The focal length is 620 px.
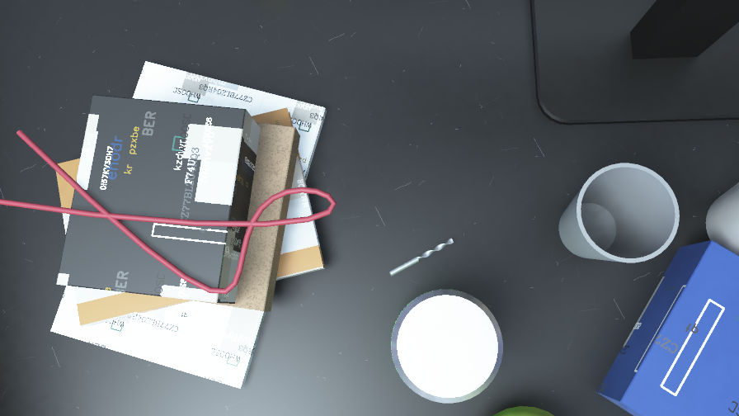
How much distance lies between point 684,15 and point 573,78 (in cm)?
10.1

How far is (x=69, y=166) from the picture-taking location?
53.2 cm

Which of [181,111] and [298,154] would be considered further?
[298,154]

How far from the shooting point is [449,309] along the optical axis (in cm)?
41.3

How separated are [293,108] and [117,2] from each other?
201mm

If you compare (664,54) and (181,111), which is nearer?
(181,111)

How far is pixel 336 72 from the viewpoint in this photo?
1.836ft

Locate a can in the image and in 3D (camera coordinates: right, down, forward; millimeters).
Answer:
[446, 346], at (51, 91, 409)

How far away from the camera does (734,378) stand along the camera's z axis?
0.449 meters

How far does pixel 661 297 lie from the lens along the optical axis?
49.4 centimetres

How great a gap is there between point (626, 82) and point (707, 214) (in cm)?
13.0

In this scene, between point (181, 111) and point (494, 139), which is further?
point (494, 139)

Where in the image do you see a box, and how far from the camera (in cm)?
(163, 182), 44.5 cm

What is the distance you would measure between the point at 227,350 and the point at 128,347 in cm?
8.3

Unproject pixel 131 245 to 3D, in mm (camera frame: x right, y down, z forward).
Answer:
(-167, 26, 438)

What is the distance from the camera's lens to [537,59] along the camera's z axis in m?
0.543

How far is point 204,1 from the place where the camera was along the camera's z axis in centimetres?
57.7

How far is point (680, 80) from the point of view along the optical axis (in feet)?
1.752

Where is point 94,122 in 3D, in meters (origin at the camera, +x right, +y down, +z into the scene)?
(-0.201, -0.062, 0.455)
